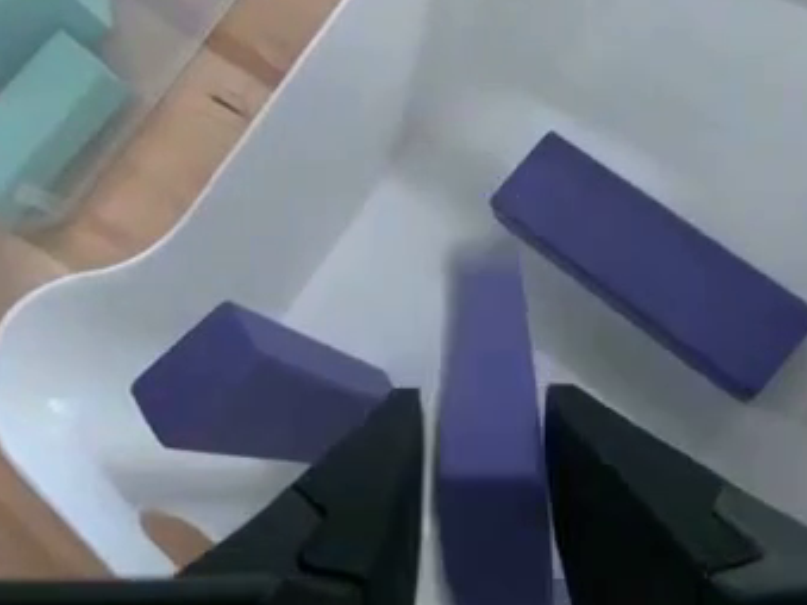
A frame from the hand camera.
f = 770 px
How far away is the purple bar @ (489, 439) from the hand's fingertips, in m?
Roughly 0.008 m.
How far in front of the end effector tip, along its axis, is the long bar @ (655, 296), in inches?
Roughly 2.7 in.
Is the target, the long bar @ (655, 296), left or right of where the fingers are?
Right.
